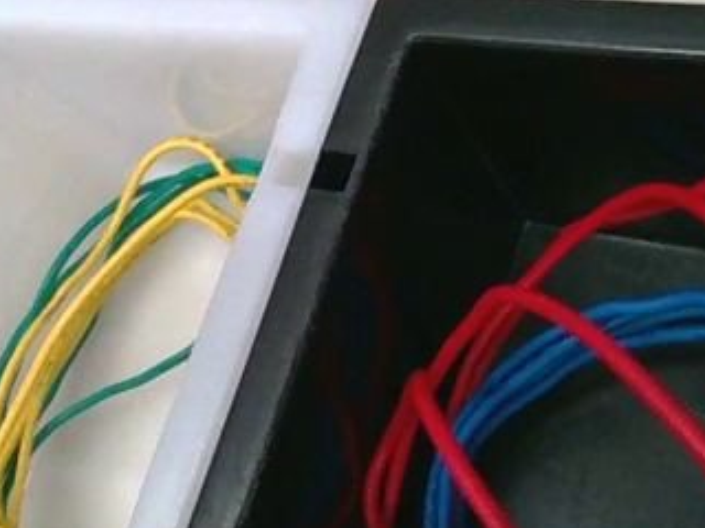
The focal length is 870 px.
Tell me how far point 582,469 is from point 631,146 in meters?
0.071

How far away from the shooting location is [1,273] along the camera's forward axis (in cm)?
22.2

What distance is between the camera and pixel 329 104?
14.8 centimetres

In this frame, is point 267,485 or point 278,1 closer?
point 267,485

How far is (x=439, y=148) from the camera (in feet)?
0.514

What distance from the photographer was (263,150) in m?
0.219

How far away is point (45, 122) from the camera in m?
0.223

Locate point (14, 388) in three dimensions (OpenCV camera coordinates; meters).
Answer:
(-0.090, 0.033, 0.228)

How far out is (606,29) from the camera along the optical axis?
5.12 inches

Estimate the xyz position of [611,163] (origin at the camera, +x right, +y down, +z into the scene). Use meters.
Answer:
(0.048, -0.018, 0.162)

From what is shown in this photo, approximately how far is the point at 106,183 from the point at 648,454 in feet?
0.520

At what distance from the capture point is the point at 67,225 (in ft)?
0.776

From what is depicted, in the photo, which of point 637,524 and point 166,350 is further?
point 166,350

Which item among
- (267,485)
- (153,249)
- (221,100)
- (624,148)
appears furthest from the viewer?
(153,249)

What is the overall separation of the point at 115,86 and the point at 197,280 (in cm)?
5.9

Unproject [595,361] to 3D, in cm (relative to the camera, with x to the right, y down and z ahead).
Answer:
(5.3, 2.1, 19.0)

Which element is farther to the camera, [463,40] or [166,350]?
[166,350]

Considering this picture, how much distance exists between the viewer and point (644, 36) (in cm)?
12.7

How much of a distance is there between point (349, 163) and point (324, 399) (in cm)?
3.8

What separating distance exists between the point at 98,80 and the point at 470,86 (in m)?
0.101

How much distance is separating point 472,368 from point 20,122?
130mm

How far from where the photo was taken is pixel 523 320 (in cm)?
19.1

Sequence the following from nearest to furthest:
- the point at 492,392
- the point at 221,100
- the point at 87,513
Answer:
the point at 492,392 < the point at 221,100 < the point at 87,513
